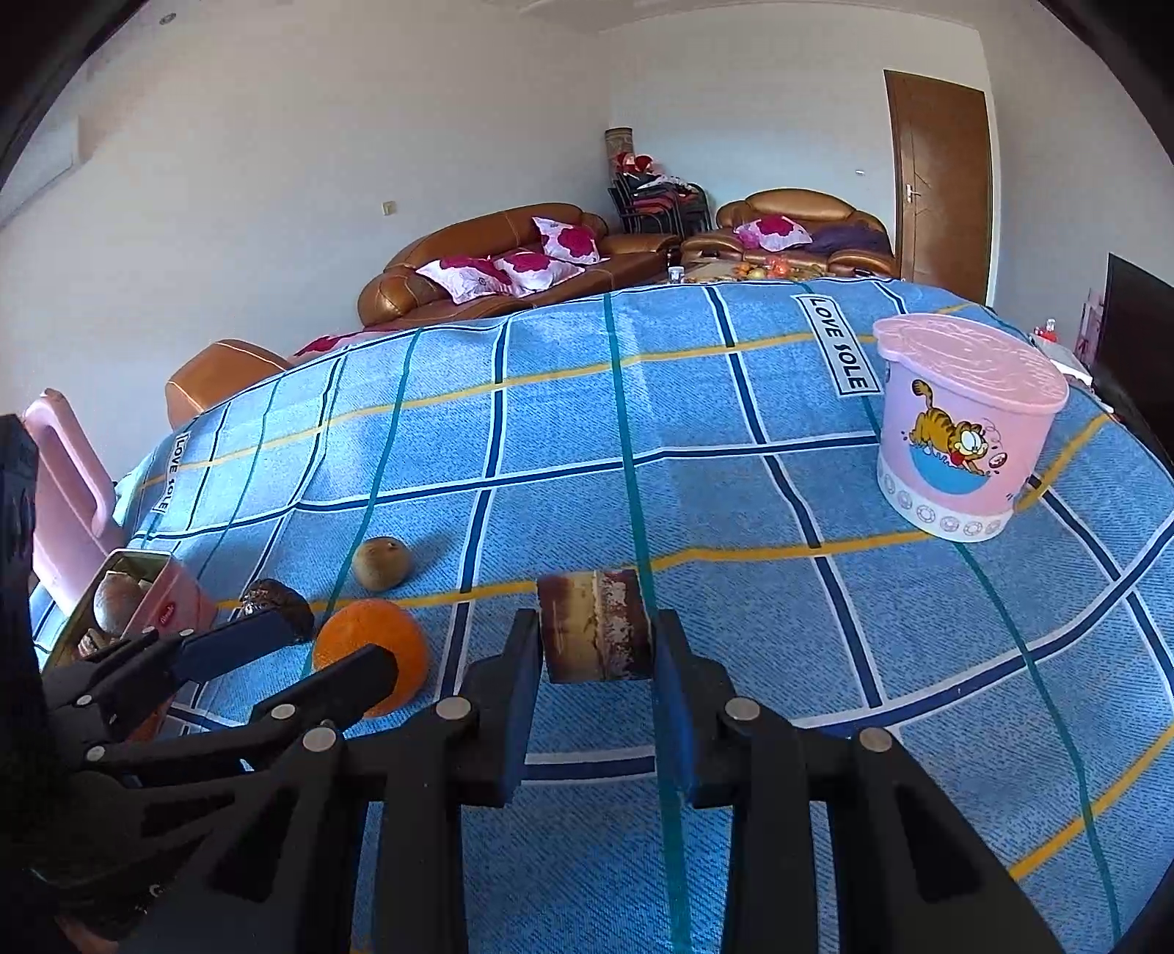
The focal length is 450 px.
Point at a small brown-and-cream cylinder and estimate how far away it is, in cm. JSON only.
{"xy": [594, 624], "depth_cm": 10.6}
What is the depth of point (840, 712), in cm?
12.2
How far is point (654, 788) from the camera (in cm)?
11.5
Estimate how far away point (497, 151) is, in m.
2.451
